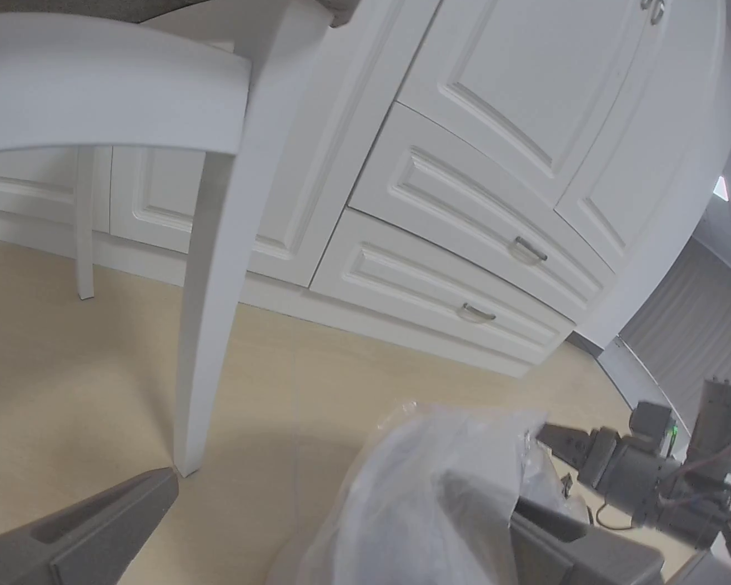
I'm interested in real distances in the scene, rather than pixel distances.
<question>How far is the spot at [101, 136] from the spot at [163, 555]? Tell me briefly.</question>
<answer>roughly 359 mm</answer>
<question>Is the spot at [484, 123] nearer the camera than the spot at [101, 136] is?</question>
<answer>no</answer>
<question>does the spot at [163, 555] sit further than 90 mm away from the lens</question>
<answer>yes</answer>
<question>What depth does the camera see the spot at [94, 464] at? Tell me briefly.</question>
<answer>I'd estimate 198 mm.</answer>
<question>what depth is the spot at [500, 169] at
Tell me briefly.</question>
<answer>Around 497 mm.</answer>
